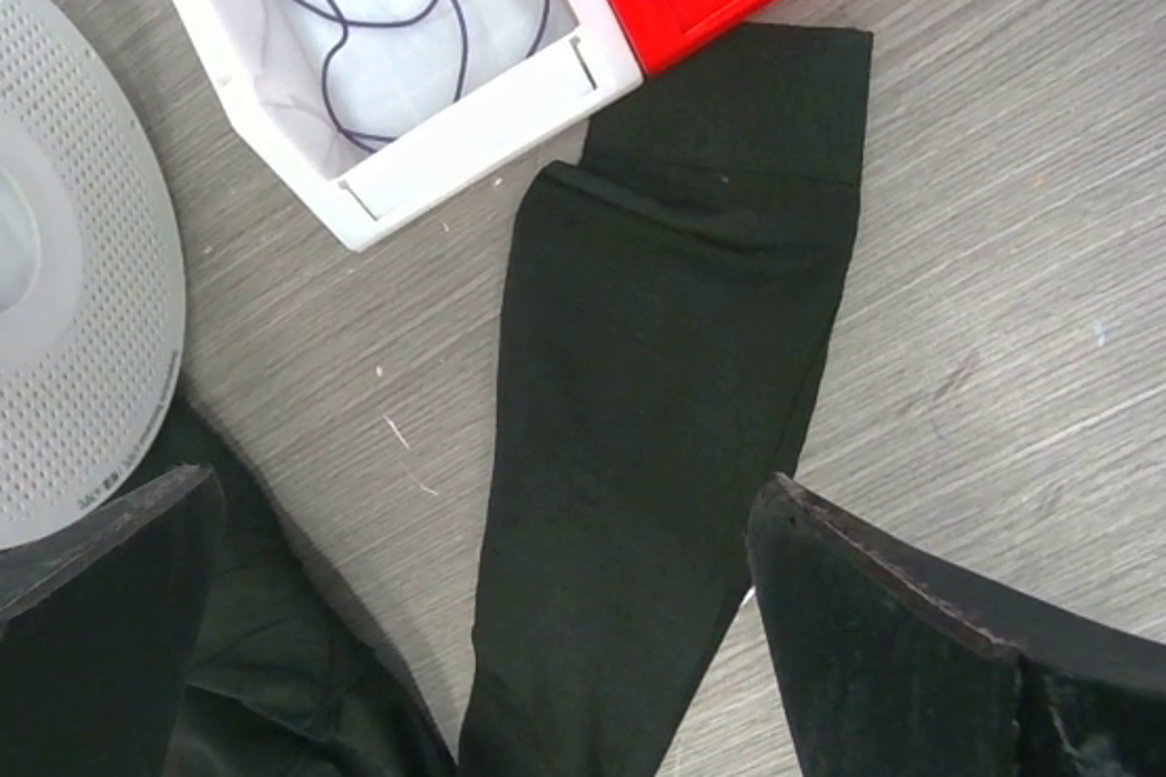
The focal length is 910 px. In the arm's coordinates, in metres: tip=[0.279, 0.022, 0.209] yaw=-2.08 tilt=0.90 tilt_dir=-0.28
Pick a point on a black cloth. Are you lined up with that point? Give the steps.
Black cloth: at (647, 356)
Spot straight below the gripper: (628, 436)
Gap right in the image: about 0.007 m
Gap up in the image: about 0.029 m
Image right, in the arm's axes = (cos(yaw), sin(yaw)) = (cos(-2.08), sin(-2.08)) = (-0.487, -0.873)
Image up, in the arm's axes = (-sin(yaw), cos(yaw)) = (0.873, -0.487)
Move = gap right * image right + gap up * image up = 0.007 * (-0.487, -0.873) + 0.029 * (0.873, -0.487) = (0.022, -0.020) m
New position = tip + move = (0.279, 0.022) + (0.022, -0.020) = (0.301, 0.002) m
Length of the move = sqrt(0.022^2 + (-0.020)^2) = 0.030 m
Lined up (within 0.02 m)? 0.030 >= 0.02, so no
